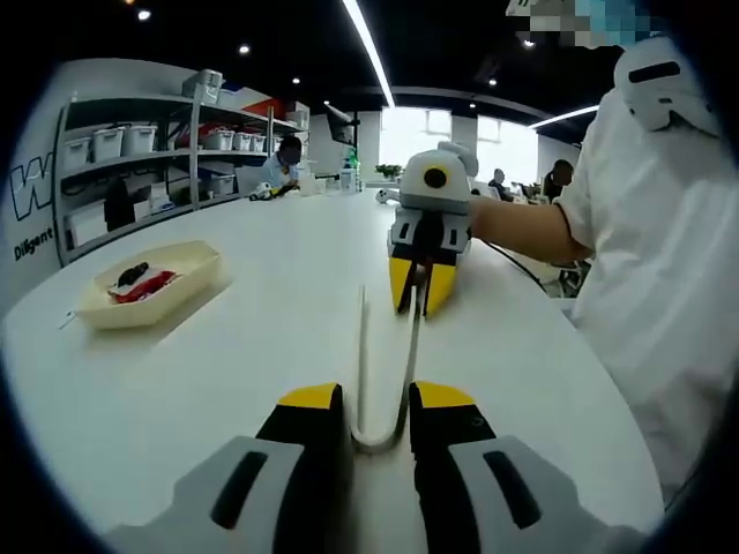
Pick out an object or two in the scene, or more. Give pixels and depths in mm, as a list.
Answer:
- white table [254,347]: 149 mm
- cream container [191,284]: 186 mm

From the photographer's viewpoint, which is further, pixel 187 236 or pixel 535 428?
pixel 187 236

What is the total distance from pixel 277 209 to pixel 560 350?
0.821 meters

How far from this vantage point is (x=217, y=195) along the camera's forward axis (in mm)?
2253

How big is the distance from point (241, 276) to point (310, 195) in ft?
3.335

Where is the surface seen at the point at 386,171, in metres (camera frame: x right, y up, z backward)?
(0.185, 1.694, -3.666)

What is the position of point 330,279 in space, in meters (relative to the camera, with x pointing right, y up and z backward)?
(-0.047, -0.003, -0.258)

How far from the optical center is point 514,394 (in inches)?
4.57

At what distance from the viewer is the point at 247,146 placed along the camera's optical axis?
98.49 inches

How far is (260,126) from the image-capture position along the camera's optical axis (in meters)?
2.940

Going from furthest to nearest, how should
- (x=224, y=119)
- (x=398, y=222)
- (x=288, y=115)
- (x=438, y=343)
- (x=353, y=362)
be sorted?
1. (x=288, y=115)
2. (x=224, y=119)
3. (x=398, y=222)
4. (x=438, y=343)
5. (x=353, y=362)

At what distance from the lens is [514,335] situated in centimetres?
16.9

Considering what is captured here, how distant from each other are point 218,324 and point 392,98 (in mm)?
5424

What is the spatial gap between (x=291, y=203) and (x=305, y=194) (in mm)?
315

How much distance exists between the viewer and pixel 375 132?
4.898 meters

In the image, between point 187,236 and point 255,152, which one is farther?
point 255,152

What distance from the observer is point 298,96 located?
3794 millimetres

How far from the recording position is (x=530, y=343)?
15.9 cm
